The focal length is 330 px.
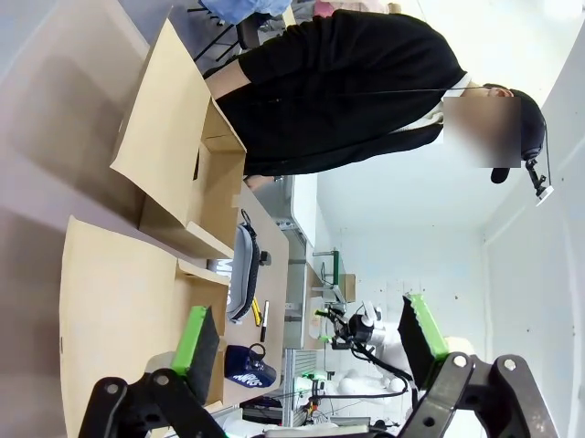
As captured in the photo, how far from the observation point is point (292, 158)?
2.803 feet

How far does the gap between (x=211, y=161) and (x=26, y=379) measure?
55.7 cm

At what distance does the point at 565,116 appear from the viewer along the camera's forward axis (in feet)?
6.79

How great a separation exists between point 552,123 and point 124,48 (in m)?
3.32

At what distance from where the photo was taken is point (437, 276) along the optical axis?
3.58 metres

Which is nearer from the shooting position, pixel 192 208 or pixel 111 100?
pixel 111 100

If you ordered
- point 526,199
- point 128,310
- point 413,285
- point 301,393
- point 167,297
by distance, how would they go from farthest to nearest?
1. point 413,285
2. point 526,199
3. point 301,393
4. point 167,297
5. point 128,310

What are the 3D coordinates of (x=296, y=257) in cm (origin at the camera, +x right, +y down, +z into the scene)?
(3.3, 25.1, 243.4)

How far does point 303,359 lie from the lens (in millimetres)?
2314

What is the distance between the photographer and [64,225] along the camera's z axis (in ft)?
1.08

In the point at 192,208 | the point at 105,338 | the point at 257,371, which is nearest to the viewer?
the point at 105,338

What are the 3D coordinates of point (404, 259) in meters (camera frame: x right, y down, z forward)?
(1.315, 0.420, 3.720)

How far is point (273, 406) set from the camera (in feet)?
7.50

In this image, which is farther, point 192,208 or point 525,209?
point 525,209

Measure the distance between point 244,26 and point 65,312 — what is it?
232.2 centimetres

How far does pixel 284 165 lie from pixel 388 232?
321.2cm

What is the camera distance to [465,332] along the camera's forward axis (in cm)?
328.0

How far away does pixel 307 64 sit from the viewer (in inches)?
26.89

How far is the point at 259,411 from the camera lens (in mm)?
2269

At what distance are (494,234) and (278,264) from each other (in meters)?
3.38

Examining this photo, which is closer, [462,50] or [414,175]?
[462,50]

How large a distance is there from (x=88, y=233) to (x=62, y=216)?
0.11 meters

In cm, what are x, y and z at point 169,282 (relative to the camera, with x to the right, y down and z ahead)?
(-15.9, 7.6, 40.8)
